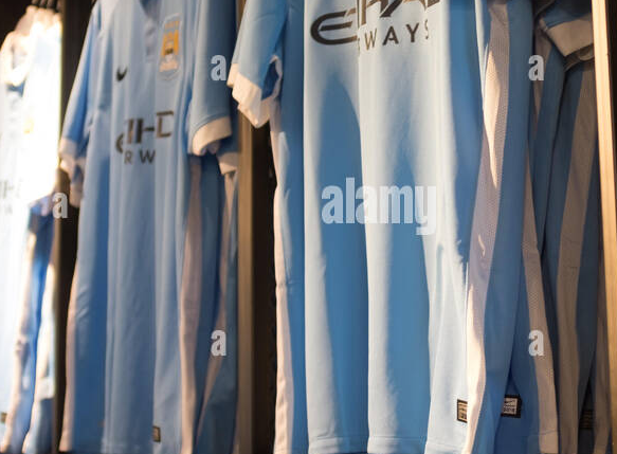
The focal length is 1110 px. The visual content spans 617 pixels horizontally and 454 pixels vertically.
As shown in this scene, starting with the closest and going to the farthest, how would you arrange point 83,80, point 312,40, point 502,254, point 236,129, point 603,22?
point 603,22 < point 502,254 < point 312,40 < point 236,129 < point 83,80

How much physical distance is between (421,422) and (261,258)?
498mm

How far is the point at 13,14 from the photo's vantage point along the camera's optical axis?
3.50 metres

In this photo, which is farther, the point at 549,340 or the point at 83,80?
the point at 83,80

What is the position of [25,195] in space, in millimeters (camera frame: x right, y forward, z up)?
(-713, 2873, 79)

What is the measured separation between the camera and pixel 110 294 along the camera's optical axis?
2.37 meters

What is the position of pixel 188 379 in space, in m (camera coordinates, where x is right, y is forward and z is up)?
(-0.22, 2.10, -0.29)

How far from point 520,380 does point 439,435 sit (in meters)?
0.13

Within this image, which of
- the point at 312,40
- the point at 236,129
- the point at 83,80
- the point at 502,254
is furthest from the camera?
the point at 83,80

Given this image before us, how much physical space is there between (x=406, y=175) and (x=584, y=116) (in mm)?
262

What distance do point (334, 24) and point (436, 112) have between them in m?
0.30

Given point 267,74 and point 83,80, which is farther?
point 83,80

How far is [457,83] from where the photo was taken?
1.46 m

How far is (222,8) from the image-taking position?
2.17 meters

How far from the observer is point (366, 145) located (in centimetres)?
163

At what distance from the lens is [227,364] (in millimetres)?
2119

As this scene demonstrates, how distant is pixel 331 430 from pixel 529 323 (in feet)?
1.18

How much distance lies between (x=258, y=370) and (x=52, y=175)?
43.2 inches

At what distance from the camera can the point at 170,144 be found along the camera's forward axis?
2.24 m

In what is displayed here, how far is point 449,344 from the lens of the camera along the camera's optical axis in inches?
57.0

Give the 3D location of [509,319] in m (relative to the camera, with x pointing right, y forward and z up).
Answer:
(0.26, 1.42, -0.12)

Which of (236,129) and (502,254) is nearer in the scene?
(502,254)

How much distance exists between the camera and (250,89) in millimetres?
1812
